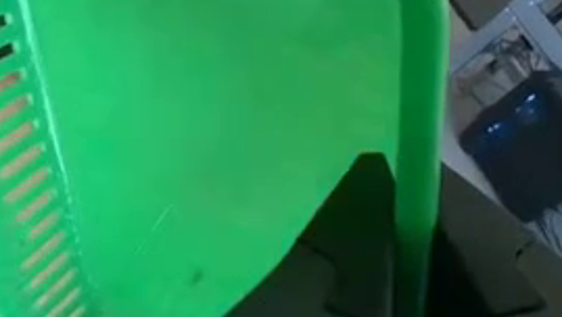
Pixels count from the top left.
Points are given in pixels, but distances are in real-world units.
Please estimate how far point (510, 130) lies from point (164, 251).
275 centimeters or so.
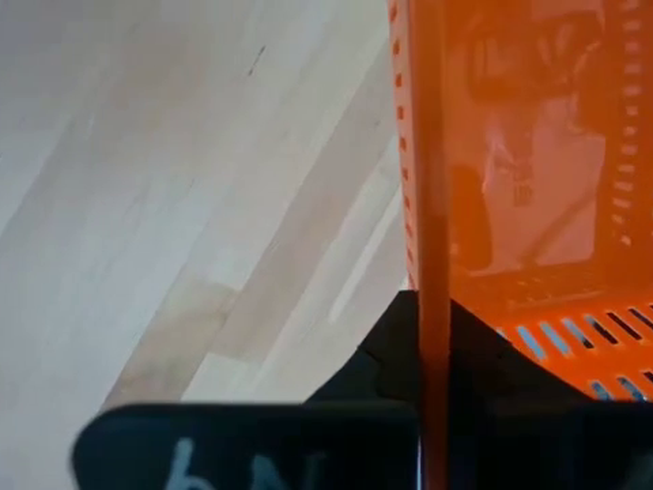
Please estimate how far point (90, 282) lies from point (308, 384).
20 centimeters or so.
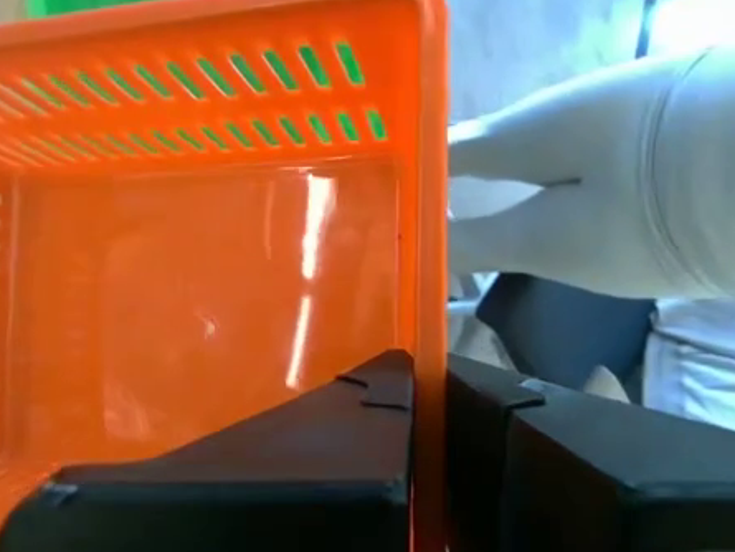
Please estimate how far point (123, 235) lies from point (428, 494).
17 centimeters or so.
